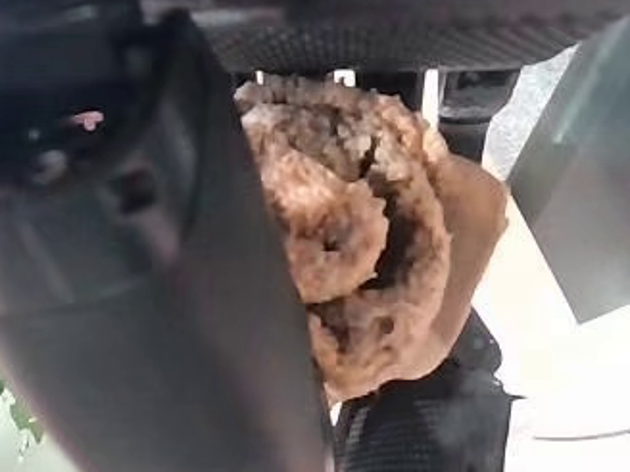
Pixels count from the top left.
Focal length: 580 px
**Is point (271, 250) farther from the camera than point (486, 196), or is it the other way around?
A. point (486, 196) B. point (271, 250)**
A

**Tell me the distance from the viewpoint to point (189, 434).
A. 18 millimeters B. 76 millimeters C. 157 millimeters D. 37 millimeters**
B

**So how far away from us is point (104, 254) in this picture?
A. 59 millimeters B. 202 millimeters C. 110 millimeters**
A

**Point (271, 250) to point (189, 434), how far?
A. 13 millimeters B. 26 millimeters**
B

